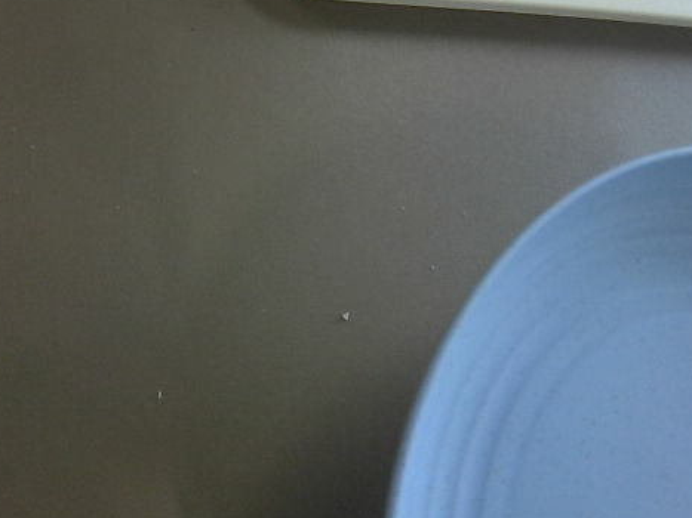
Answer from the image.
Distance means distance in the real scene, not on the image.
How far do you reckon the spot at pixel (449, 305) is from the spot at pixel (39, 342)?
5.2in
Roughly how far is the spot at pixel (500, 163) from the spot at pixel (80, 271) in the actual scene?
6.0in
how far away is the spot at pixel (674, 280) from the camera in this shot
8.3in
The spot at pixel (500, 163) — depth?
10.2in
How far apart are the spot at pixel (674, 280) and the spot at pixel (221, 339) in real space, point to point?
5.5in
